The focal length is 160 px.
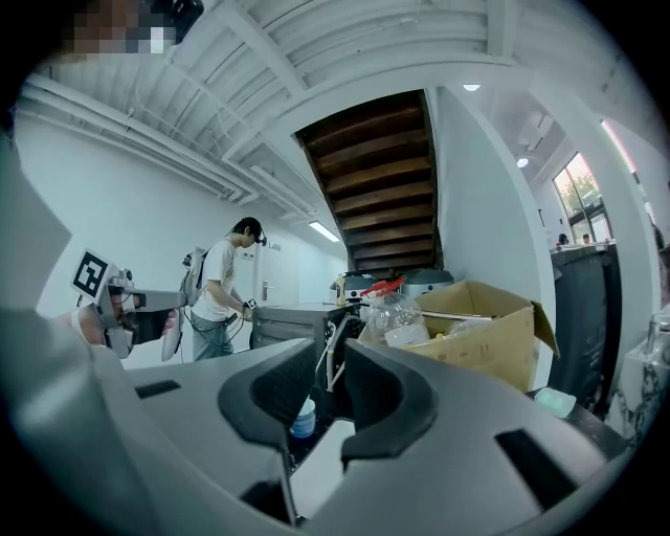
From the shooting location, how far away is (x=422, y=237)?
2037mm

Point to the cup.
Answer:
[303,419]

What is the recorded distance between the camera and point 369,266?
257.2 cm

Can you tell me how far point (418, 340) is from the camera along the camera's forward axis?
545 millimetres

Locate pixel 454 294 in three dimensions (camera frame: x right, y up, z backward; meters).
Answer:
(0.704, -0.176, -0.771)

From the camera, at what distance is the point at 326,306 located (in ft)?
3.304

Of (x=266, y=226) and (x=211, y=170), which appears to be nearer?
(x=211, y=170)

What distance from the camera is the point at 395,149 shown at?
4.268 feet

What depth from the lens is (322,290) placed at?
418.1cm

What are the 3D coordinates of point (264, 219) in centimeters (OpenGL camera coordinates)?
(-124.1, 81.8, -270.2)

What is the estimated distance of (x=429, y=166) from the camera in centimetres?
130.3

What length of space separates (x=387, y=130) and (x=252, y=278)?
2646 mm

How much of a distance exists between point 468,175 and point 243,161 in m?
2.455

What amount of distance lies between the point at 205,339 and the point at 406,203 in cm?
235.2

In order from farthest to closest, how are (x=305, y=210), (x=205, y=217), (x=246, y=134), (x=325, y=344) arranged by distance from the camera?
(x=305, y=210) > (x=205, y=217) > (x=246, y=134) > (x=325, y=344)

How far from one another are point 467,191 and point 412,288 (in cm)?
97.7

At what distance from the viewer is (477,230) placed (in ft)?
3.182

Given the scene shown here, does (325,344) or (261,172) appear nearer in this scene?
(325,344)
